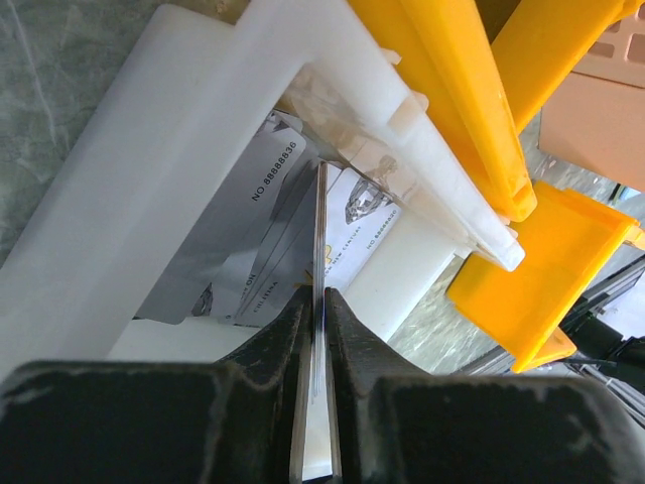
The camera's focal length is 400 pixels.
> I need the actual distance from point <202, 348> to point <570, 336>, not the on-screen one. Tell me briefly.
Looks like 68.7cm.
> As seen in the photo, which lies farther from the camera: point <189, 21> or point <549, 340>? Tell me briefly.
It's point <549, 340>.
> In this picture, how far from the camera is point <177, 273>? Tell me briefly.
It's 13.9cm away.
